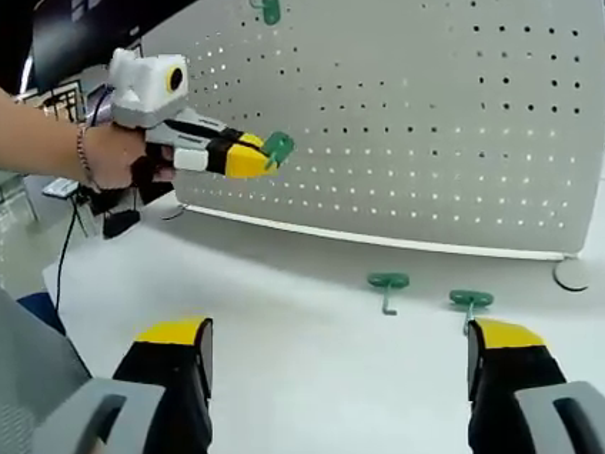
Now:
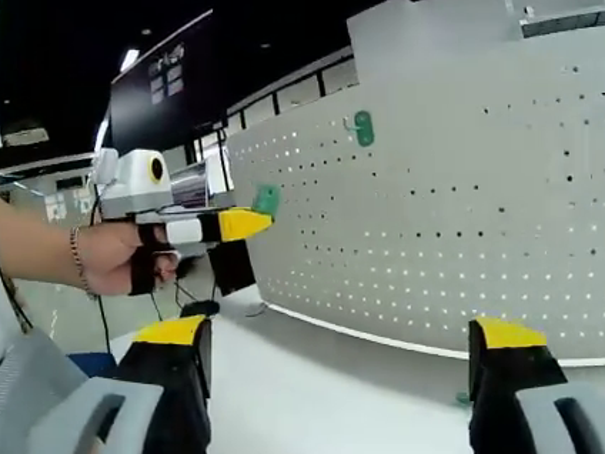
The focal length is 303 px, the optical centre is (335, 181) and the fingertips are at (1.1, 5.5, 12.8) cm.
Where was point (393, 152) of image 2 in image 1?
[306, 36]
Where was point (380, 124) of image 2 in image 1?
[292, 9]
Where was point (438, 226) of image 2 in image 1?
[357, 121]
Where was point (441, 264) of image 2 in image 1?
[359, 160]
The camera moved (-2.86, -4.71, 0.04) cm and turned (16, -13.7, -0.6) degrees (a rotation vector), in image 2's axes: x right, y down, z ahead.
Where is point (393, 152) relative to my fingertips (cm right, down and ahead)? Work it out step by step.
Match in image 1: (306, 36)
Lens distortion: too large to triangulate
Estimated depth ≈ 35.7 cm
Right of the camera = (x − centre x) × depth / focal length = (393 − 335) × 35.7 / 303 = 6.8 cm
Down from the camera = (y − centre y) × depth / focal length = (152 − 181) × 35.7 / 303 = -3.4 cm
Offset = (right, down, depth) − fingertips = (6.8, -3.4, 35.7) − (1.1, 5.5, 12.8) = (5.7, -8.9, 22.9) cm
Would closing now pinch that exact spot? no
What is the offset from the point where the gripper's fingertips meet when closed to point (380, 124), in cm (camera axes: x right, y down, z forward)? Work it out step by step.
Match in image 1: (292, 9)
Lens distortion: too large to triangulate
Estimated depth ≈ 36.2 cm
Right of the camera ≈ 5.5 cm
Down from the camera ≈ -6.9 cm
Offset = (right, down, depth) − fingertips = (5.5, -6.9, 36.2) − (1.1, 5.5, 12.8) = (4.4, -12.4, 23.4) cm
Would closing now pinch that exact spot? no
